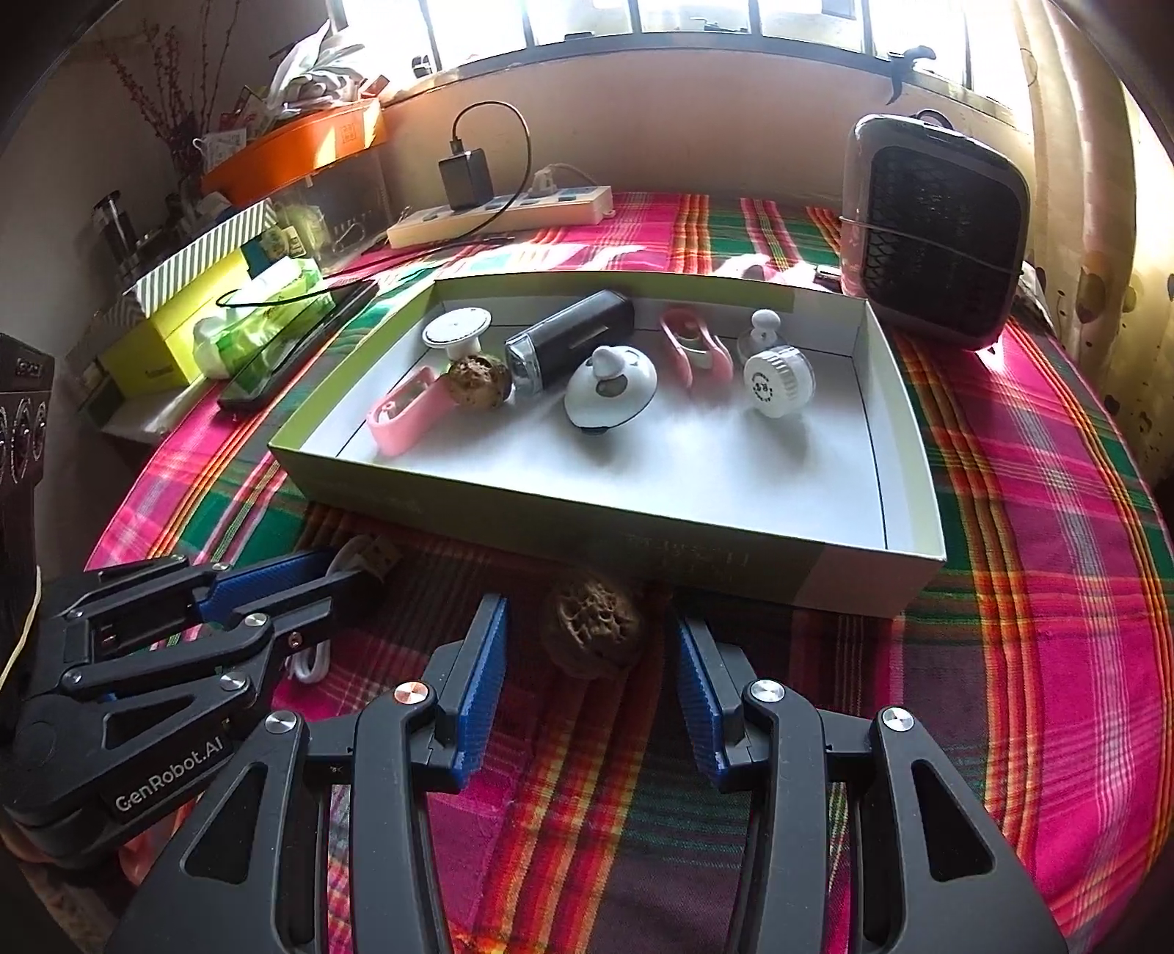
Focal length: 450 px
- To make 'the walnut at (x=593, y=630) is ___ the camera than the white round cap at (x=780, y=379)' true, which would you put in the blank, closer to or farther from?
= closer to
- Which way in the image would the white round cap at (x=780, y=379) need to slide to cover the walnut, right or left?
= left
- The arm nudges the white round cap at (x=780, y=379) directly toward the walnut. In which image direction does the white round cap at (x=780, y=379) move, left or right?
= left
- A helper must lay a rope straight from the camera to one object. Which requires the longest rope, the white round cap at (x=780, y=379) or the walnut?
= the white round cap
